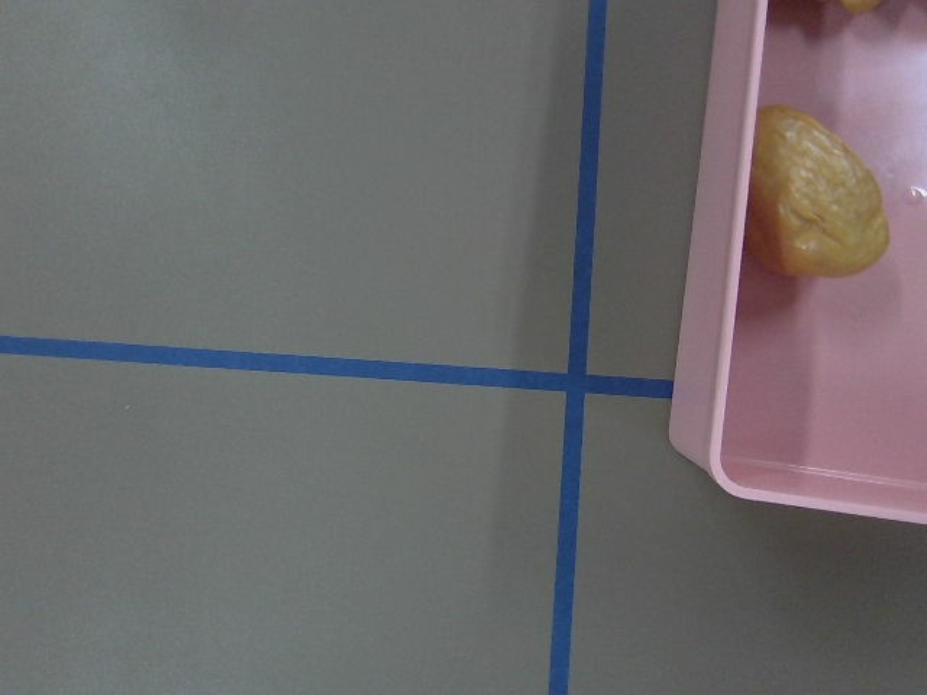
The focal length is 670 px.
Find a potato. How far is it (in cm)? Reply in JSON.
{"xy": [816, 190], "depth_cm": 31.1}
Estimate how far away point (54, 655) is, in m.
0.37
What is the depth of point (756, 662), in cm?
34.9
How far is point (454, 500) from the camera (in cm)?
36.3
